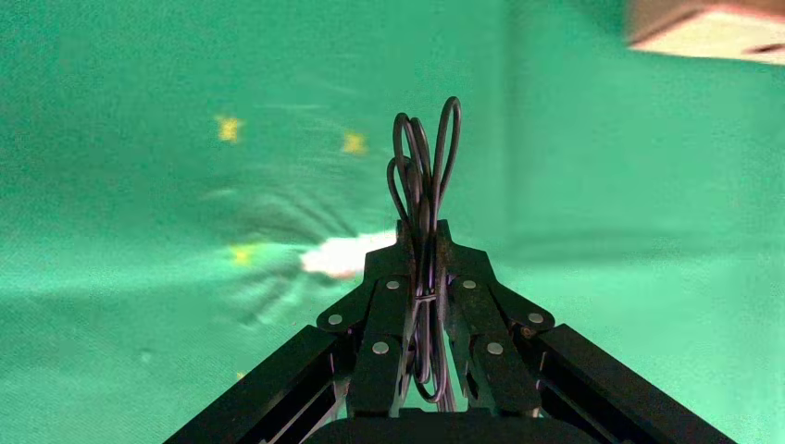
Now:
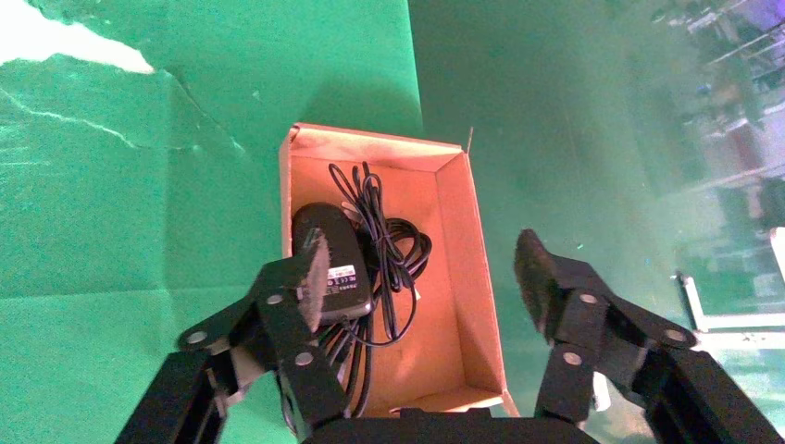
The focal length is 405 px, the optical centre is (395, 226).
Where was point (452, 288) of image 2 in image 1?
out of view
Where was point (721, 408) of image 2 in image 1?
on the gripper
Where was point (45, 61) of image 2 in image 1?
out of view
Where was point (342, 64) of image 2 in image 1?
out of view
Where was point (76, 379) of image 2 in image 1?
out of view
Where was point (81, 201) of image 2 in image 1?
out of view
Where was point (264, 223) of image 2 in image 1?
out of view
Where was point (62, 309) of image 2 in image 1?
out of view
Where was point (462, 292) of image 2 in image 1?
out of view
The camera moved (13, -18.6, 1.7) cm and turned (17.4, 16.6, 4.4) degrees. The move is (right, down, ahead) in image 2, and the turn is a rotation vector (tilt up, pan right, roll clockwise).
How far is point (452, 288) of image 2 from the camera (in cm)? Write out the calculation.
Same point in image 1: out of view, so can't triangulate
Depth by eye ≈ 41.0 cm
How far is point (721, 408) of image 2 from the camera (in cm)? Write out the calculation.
Same point in image 1: it moves with the camera, so can't triangulate
Depth by eye ≈ 7.7 cm
